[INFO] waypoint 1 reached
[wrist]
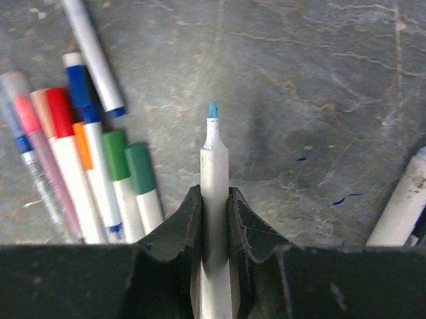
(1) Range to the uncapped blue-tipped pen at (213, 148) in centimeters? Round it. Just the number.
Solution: 12
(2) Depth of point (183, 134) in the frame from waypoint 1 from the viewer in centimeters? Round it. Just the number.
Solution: 17
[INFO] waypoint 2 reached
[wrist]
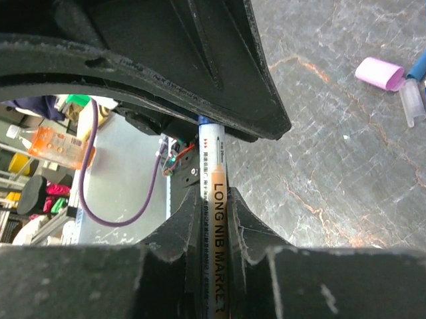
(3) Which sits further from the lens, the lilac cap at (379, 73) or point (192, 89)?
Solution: lilac cap at (379, 73)
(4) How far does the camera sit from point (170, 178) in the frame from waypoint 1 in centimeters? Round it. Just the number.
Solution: 18
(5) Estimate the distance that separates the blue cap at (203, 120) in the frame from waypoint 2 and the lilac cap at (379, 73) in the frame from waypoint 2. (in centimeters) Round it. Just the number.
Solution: 23
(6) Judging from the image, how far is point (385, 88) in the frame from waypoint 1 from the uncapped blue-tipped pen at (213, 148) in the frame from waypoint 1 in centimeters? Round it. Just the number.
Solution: 9
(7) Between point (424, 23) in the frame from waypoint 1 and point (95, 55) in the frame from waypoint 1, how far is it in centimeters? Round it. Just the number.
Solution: 17
